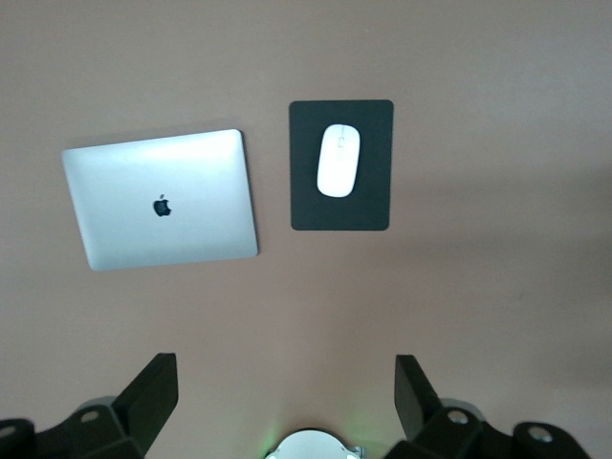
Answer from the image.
Width across the white mouse, please. Tell me briefly.
Width-wise, the white mouse comes in at 6 cm.

The silver laptop: how long? Answer in a sentence.
The span of the silver laptop along its longest direction is 31 cm.

So how far away from us is the white mouse in this picture? Answer in a sentence.
Seen from the camera, the white mouse lies at a depth of 57 cm.

Can the hand, opened 30 cm, get around the silver laptop? Return a boolean.
True

How far is the silver laptop from me, looking through this camera? Answer in a sentence.
The camera sees the silver laptop at a depth of 62 cm.

Measure the white mouse for me, longest side. Answer in a sentence.
In real life, the white mouse is about 11 cm long.

